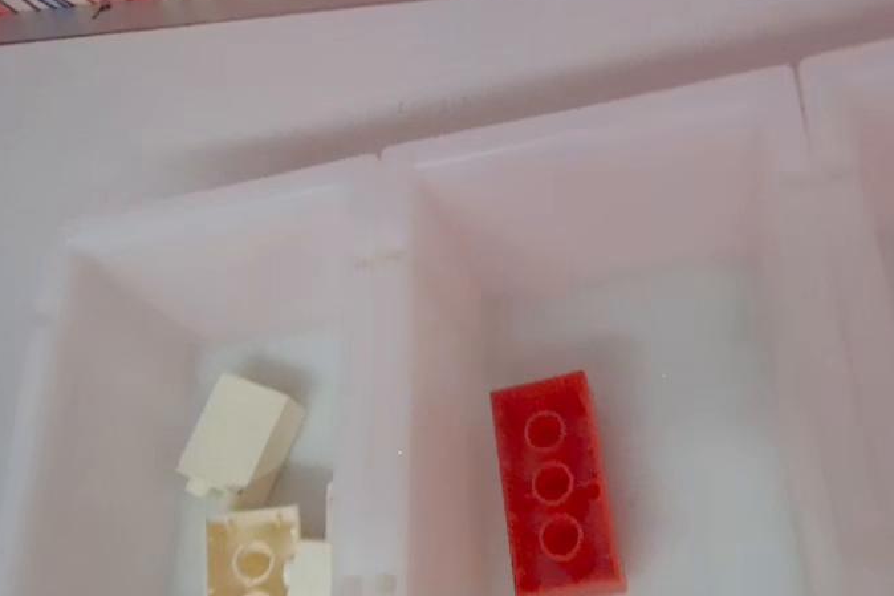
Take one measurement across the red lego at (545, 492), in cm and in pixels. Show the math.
Actual size ≈ 3.1 cm
Edges: (505, 500), (604, 481)
Apparent size = √((604 − 505)² + (500 − 481)²) = 101 px
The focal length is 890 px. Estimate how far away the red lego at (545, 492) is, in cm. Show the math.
Distance = focal length × actual size / apparent size = 890 × 3.1 / 101 = 27.3 cm
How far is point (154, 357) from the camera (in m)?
0.331
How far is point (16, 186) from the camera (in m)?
0.435
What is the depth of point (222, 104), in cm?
41.6
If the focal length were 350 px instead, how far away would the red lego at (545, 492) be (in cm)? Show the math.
Distance = focal length × actual size / apparent size = 350 × 3.1 / 101 = 10.7 cm
